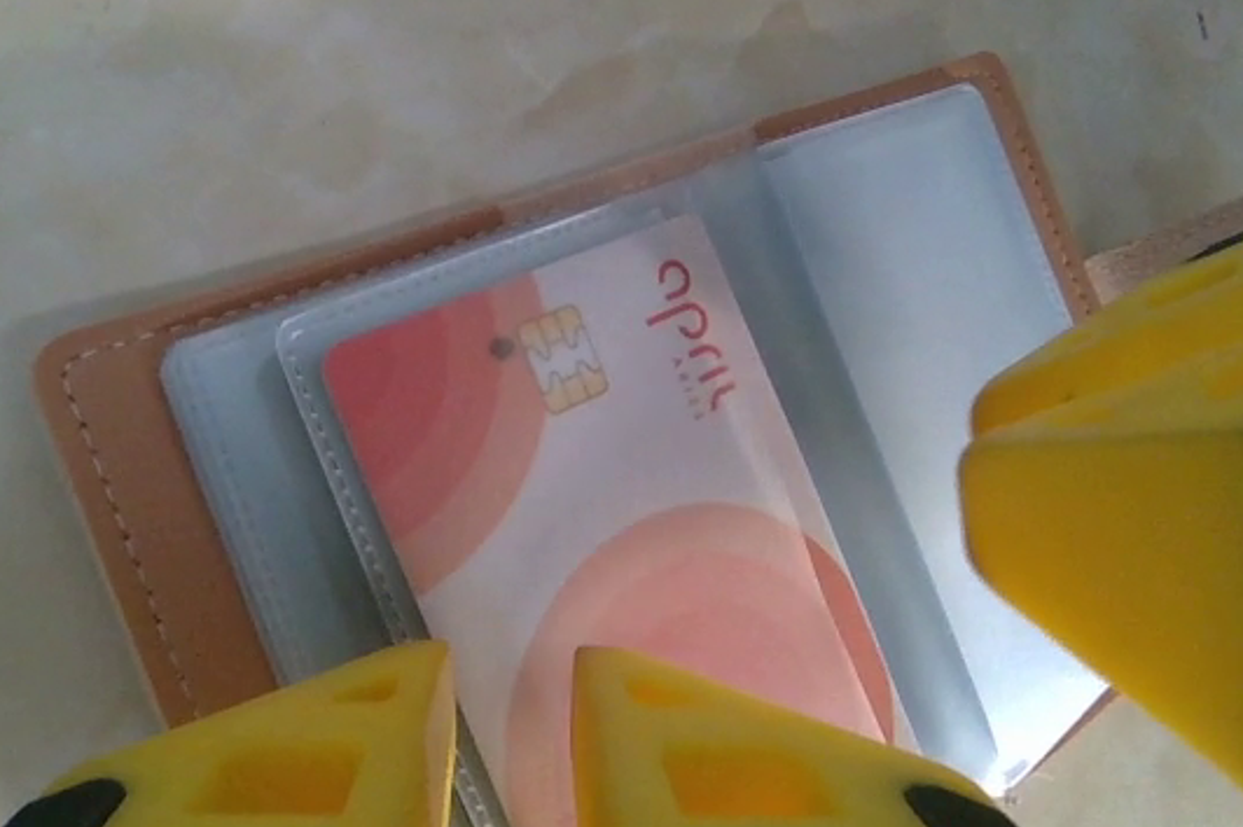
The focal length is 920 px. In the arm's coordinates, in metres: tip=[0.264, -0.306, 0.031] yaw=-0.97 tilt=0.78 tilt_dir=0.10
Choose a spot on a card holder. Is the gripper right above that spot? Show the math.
Card holder: at (125, 466)
Where the gripper would land: (485, 682)
Error right in the image ≈ -0.038 m
Error up in the image ≈ 0.022 m
Image right, in the arm's axes = (cos(yaw), sin(yaw)) = (cos(-0.97), sin(-0.97)) = (0.565, -0.825)
Image up, in the arm's axes = (-sin(yaw), cos(yaw)) = (0.825, 0.565)
Move = error right * image right + error up * image up = -0.038 * (0.565, -0.825) + 0.022 * (0.825, 0.565) = (-0.003, 0.044) m
Target = tip + move = (0.264, -0.306) + (-0.003, 0.044) = (0.261, -0.262) m
Distance to move = sqrt((-0.003)^2 + 0.044^2) = 0.044 m
Lined up (within 0.02 m)? 0.044 >= 0.02, so no
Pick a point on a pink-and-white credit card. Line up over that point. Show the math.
Pink-and-white credit card: at (639, 489)
Where the gripper would land: (485, 682)
Error right in the image ≈ 0.018 m
Error up in the image ≈ 0.021 m
Image right, in the arm's axes = (cos(yaw), sin(yaw)) = (cos(-0.97), sin(-0.97)) = (0.565, -0.825)
Image up, in the arm's axes = (-sin(yaw), cos(yaw)) = (0.825, 0.565)
Move = error right * image right + error up * image up = 0.018 * (0.565, -0.825) + 0.021 * (0.825, 0.565) = (0.027, -0.003) m
Target = tip + move = (0.264, -0.306) + (0.027, -0.003) = (0.291, -0.309) m
Distance to move = sqrt(0.027^2 + (-0.003)^2) = 0.027 m
Already lined up (within 0.02 m)? 0.027 >= 0.02, so no
